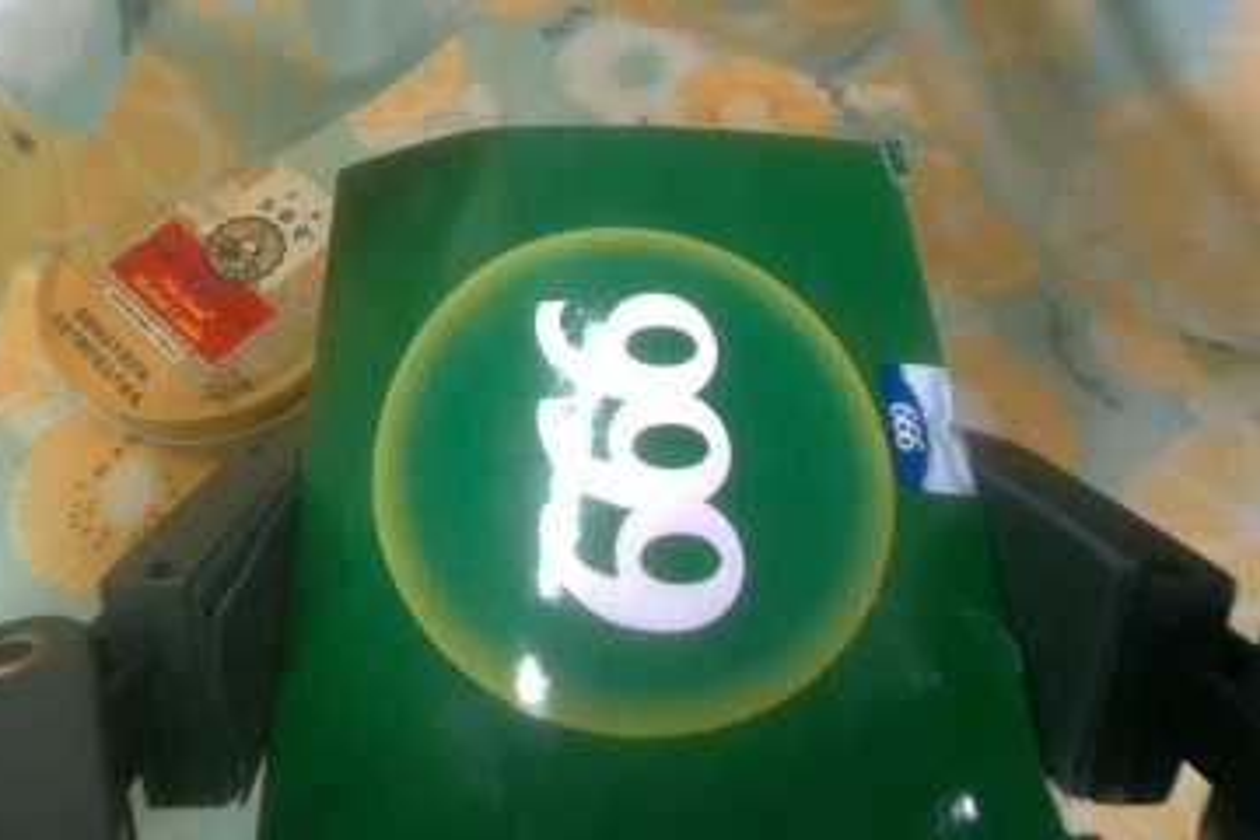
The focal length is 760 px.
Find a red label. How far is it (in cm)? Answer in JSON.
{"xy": [211, 306], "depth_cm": 18.2}
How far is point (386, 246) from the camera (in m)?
0.081
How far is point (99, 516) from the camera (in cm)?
16.2
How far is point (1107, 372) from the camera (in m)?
0.196
